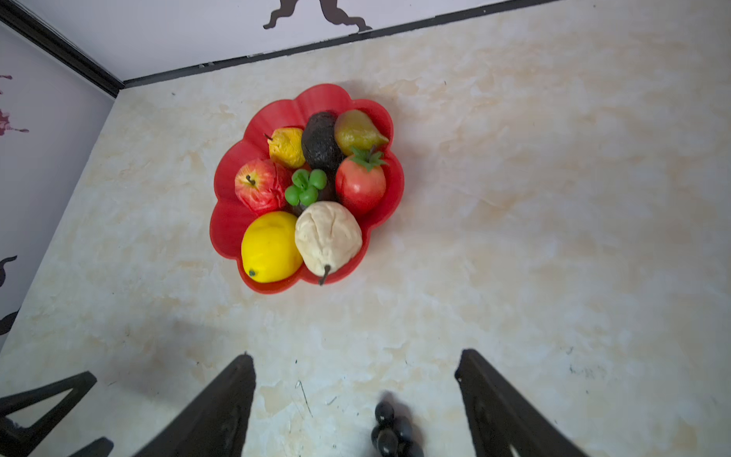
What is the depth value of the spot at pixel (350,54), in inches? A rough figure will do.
16 in.
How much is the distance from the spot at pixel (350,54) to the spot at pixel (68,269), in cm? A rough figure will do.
60 cm.
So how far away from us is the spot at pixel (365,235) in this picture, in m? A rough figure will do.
0.27 m.
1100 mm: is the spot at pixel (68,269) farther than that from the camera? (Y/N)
N.
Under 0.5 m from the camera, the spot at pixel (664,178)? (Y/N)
Y.
